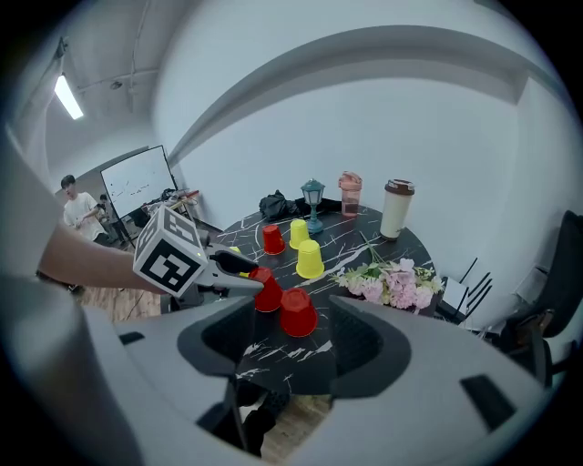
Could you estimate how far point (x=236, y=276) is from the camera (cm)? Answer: 20.0cm.
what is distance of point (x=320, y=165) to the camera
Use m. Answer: 0.706m.
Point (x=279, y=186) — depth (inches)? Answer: 37.6in.
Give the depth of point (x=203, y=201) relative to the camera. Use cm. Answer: 199.8cm.
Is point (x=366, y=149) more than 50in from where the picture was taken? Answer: No.
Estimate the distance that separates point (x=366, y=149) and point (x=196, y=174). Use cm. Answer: 216.3cm.
